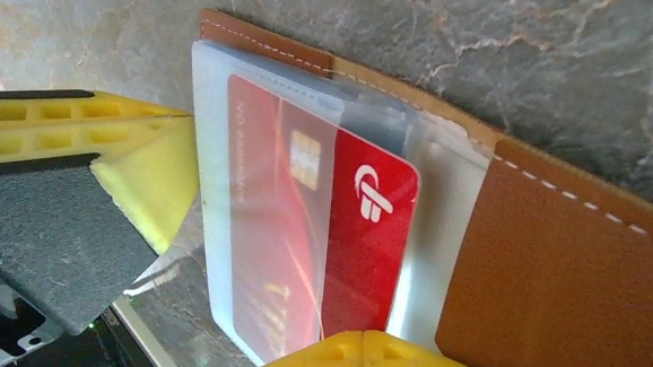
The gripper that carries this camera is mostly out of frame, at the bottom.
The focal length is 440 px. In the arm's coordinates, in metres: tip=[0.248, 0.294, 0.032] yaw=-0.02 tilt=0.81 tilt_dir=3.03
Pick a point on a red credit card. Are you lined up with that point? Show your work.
Red credit card: pixel (367, 247)
Where the gripper would land, going straight down: (414, 321)
Offset right in the picture ≈ -0.002 m
Offset up in the picture ≈ 0.024 m
Picture right, in the arm's axes = (cos(yaw), sin(yaw)) = (cos(-0.02), sin(-0.02)) = (1.000, -0.020)
Picture up, in the arm's axes = (-sin(yaw), cos(yaw)) = (0.020, 1.000)
Move = offset right · picture right + offset up · picture up = -0.002 · (1.000, -0.020) + 0.024 · (0.020, 1.000) = (-0.002, 0.024) m
New position = tip + move = (0.248, 0.294) + (-0.002, 0.024) = (0.246, 0.318) m
Distance to move = √((-0.002)² + 0.024²) = 0.024 m
Lined up (within 0.02 m)? 0.024 ≥ 0.02, so no
